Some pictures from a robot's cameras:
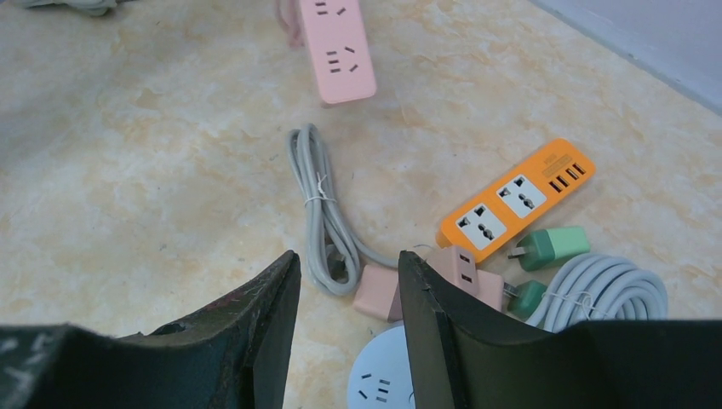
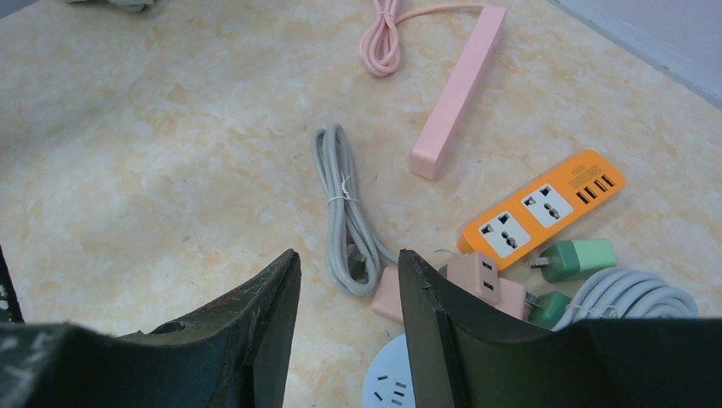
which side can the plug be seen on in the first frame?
right
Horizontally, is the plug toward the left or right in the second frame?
right
